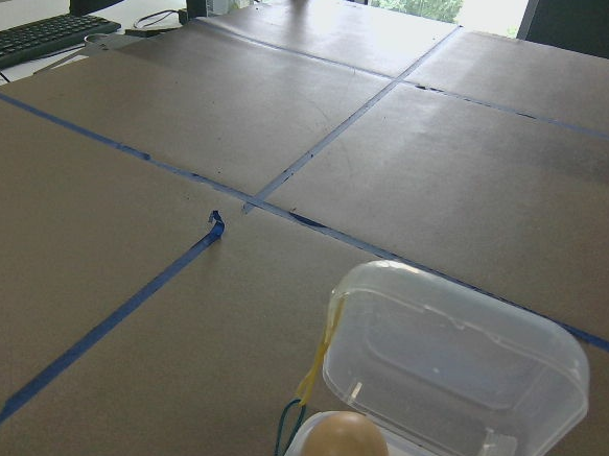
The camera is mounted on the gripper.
Find the distance between point (x=314, y=3) and the camera. (in centimeters)

108.6

Depth reading at point (x=156, y=290)? (in centimeters)

36.0

Where along the depth axis is point (x=53, y=417), counting from the camera? (in centimeters)

27.5

Range to point (x=178, y=430)? (in centimeters)

27.7

I want to know how far point (x=211, y=384) is from the camera. (in centimeters)

30.3

How far is point (x=240, y=120) from where the picture was taken? (in centimeters)

59.5

How far is point (x=156, y=290) to point (x=178, y=430)? (in centimeters)

11.5

